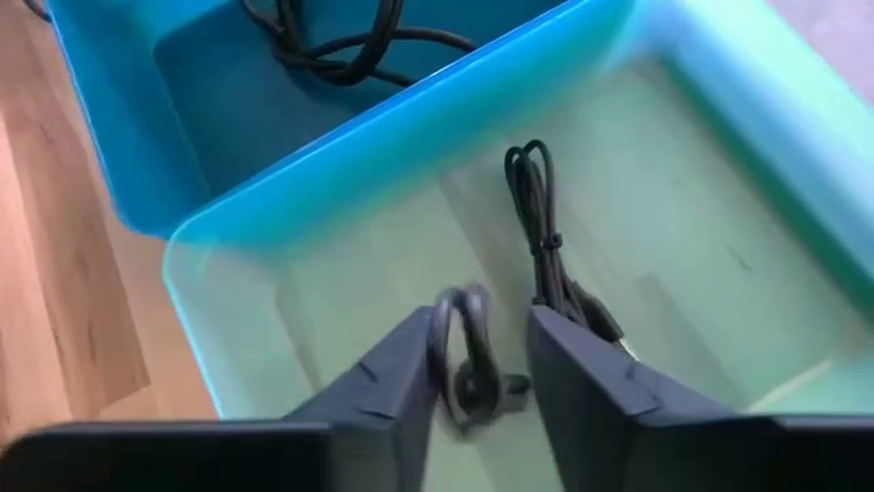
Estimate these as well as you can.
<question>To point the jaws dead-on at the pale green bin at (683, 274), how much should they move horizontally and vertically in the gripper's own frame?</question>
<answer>Right: 10.4 cm and down: 3.2 cm.</answer>
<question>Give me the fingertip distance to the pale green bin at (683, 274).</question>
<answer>14.8 cm.</answer>
